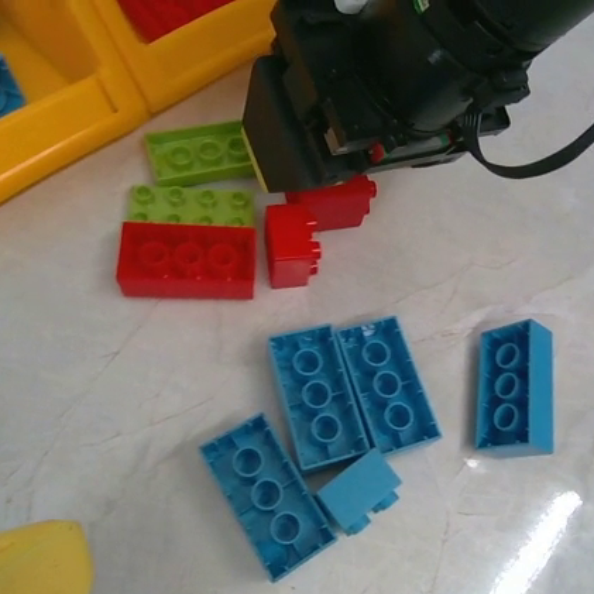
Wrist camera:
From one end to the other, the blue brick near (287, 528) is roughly 62 millimetres.
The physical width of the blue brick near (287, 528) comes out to 30 millimetres.
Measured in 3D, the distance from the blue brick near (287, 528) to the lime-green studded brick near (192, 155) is 201 millimetres.
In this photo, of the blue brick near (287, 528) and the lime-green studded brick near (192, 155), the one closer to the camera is the blue brick.
